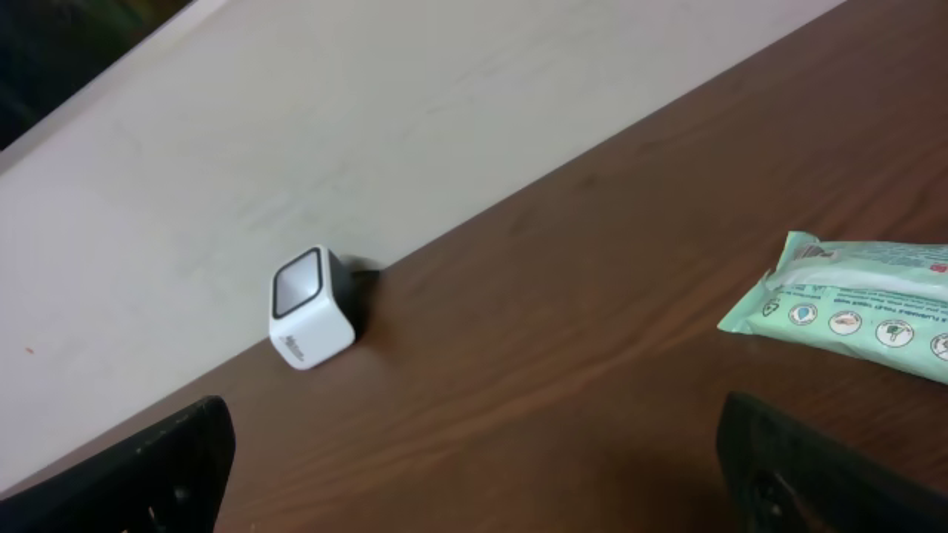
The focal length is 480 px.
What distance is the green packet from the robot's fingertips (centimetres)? From the end effector fingertips to the green packet it is 22.8 cm.
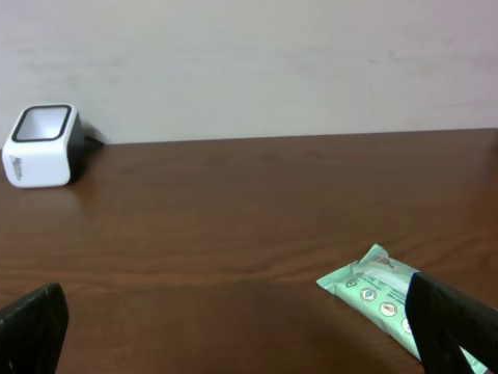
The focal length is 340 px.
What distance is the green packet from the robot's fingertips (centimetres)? From the end effector fingertips to the green packet it is 23.1 cm.
